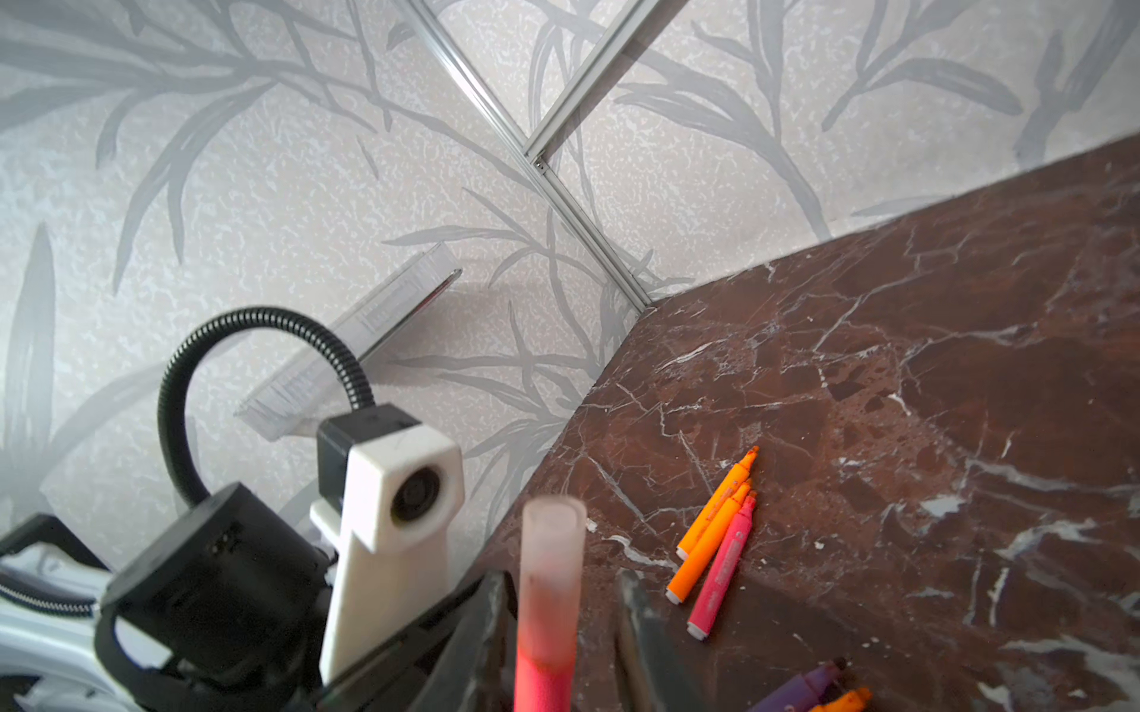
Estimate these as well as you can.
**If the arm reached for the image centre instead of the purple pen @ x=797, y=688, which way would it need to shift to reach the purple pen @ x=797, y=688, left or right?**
right

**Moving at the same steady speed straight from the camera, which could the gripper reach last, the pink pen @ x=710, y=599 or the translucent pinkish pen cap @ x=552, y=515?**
the pink pen

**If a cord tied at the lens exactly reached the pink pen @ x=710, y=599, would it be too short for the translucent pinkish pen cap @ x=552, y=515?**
no

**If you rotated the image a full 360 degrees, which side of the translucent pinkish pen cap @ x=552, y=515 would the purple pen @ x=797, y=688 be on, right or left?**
right

